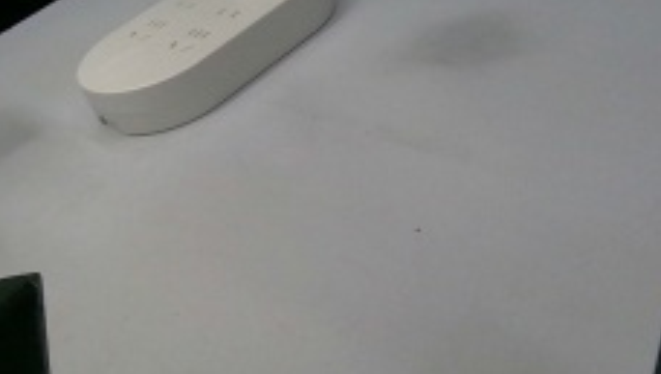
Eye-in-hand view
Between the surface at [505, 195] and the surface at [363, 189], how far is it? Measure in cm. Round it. Around 6 cm, point to point.
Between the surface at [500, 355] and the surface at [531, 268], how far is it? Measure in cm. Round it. Around 4 cm, point to point.
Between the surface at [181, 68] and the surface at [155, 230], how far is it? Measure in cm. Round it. Around 10 cm, point to point.
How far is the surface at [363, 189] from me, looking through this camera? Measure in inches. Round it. 11 in, roughly.
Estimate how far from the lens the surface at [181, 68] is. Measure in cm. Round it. Roughly 34 cm from the viewpoint.
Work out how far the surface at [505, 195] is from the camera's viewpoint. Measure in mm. About 254 mm from the camera.
